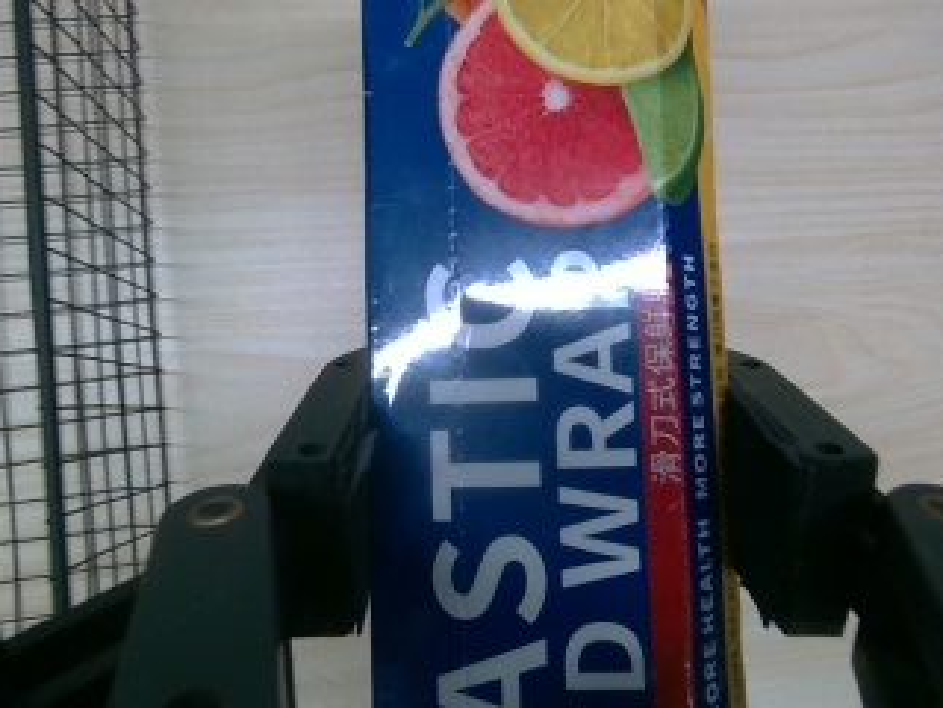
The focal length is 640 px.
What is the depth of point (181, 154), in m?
0.23
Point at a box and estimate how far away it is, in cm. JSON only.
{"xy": [552, 585], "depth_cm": 7.4}
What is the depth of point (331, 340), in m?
0.23
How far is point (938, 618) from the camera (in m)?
0.05
